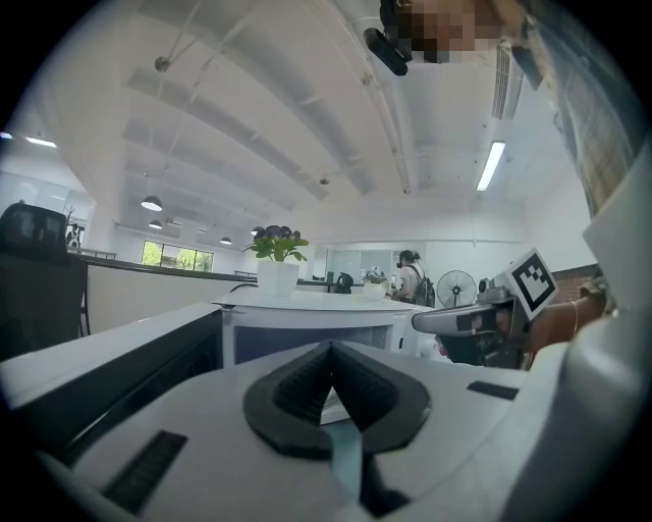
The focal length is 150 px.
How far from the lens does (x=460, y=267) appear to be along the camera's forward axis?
280.0 centimetres

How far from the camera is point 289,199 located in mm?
4601

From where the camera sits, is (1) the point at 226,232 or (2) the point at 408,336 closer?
(2) the point at 408,336

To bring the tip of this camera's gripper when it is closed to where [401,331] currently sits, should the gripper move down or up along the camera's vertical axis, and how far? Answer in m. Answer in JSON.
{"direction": "down", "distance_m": 0.092}

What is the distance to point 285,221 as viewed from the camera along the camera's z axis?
5397 millimetres

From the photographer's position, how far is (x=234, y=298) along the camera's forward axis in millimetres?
217

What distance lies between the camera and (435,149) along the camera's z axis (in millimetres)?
2082

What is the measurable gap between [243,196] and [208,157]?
164.9 cm

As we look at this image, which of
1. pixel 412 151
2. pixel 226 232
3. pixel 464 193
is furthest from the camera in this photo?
pixel 226 232

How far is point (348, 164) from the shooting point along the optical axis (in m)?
2.999

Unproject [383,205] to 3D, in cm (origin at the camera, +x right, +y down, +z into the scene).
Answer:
(148.4, -150.3, 380.9)

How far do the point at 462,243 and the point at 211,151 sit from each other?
602.6cm

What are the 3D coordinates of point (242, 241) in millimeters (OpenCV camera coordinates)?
(-3340, -826, 5596)

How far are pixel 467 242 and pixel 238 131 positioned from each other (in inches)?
211.60

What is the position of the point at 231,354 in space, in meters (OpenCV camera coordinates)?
(-0.131, 0.126, 0.171)

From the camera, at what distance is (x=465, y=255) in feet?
9.085

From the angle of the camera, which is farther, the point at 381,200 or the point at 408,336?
the point at 381,200

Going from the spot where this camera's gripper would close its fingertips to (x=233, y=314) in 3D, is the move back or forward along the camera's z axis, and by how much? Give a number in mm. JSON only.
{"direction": "forward", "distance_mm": 70}

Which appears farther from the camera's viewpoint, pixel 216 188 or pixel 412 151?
pixel 216 188

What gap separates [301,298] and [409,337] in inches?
9.60

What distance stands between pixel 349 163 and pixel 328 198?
156.0 centimetres

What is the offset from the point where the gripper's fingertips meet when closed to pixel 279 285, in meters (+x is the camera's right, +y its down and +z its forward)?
(-0.102, -0.006, 0.183)

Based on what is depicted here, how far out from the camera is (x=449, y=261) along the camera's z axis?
2949mm

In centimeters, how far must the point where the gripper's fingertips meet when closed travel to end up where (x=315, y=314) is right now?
11.6

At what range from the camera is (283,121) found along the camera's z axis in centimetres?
210.3

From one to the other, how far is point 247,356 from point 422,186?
4.291m

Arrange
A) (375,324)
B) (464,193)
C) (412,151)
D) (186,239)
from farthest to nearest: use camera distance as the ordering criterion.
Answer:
(186,239) → (464,193) → (412,151) → (375,324)
